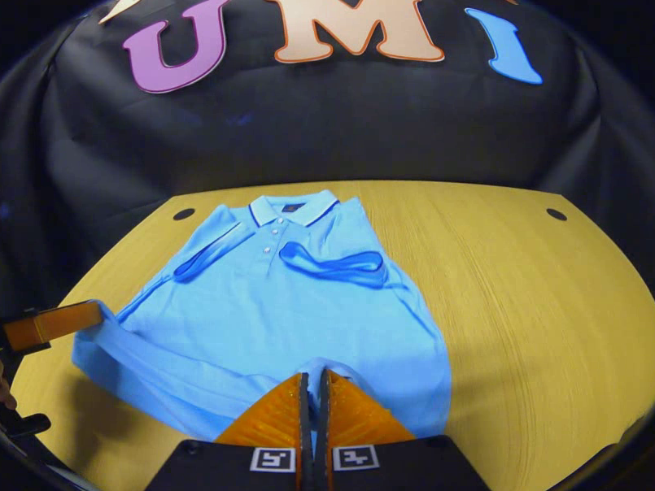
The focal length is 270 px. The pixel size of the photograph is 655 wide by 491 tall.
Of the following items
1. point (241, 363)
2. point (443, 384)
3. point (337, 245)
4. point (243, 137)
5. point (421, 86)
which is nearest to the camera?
point (443, 384)

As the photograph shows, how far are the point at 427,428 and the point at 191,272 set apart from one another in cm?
32.2

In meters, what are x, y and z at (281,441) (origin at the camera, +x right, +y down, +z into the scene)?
(-0.016, 0.082, 0.069)

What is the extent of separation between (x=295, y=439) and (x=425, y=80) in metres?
0.639

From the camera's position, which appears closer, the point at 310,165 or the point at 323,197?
the point at 323,197

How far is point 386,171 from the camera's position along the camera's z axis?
0.565m

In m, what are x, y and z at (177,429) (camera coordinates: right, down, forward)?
(-0.121, 0.167, 0.132)

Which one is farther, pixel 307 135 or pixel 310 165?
pixel 310 165

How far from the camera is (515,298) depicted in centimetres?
23.5

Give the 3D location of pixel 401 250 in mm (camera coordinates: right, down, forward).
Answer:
(97, 7, 332)

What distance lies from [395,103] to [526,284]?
0.457m

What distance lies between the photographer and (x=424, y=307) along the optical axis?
0.784 feet

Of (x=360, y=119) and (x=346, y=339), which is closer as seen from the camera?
(x=346, y=339)

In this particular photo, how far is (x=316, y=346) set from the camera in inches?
8.47

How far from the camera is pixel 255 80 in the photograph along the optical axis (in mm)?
431

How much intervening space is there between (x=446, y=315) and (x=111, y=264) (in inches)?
21.09

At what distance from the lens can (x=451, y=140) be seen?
19.66 inches

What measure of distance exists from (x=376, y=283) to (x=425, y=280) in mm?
62

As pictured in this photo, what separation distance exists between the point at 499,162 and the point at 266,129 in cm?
56.0

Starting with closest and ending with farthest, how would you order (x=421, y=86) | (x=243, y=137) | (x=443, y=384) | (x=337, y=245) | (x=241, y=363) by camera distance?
1. (x=443, y=384)
2. (x=241, y=363)
3. (x=337, y=245)
4. (x=421, y=86)
5. (x=243, y=137)

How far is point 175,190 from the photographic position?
0.595 meters

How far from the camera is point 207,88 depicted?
0.428 m

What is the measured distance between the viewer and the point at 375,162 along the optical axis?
552 mm
